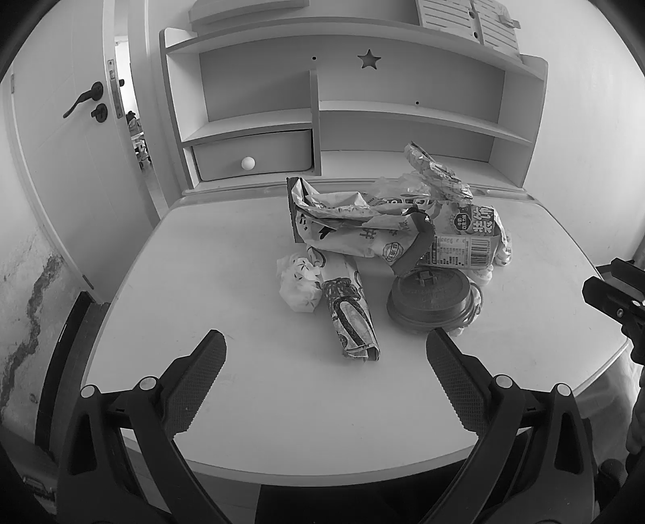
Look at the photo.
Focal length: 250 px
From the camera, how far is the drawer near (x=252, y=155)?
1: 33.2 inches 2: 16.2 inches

2

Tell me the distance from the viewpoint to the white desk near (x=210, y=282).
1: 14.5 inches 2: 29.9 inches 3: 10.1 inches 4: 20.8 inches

3

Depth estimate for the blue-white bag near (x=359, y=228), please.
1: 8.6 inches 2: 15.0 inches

1

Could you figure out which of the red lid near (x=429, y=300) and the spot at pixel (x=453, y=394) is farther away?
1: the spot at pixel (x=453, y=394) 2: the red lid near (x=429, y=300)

2

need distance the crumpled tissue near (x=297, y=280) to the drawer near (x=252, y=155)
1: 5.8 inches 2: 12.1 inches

2

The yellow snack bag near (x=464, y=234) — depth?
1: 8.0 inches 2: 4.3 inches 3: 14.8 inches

1

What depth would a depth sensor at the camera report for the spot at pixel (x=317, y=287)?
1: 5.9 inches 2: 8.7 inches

2

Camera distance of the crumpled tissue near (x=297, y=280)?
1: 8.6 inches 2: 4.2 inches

1

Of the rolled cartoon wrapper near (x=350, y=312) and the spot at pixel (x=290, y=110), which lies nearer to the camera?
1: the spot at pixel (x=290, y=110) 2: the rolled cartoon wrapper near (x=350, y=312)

2

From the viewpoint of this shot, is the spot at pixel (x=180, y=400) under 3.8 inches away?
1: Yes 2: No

1

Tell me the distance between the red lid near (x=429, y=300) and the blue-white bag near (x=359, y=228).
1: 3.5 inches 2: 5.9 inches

1

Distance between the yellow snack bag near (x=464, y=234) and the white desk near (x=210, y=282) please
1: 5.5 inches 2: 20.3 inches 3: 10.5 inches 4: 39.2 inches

3

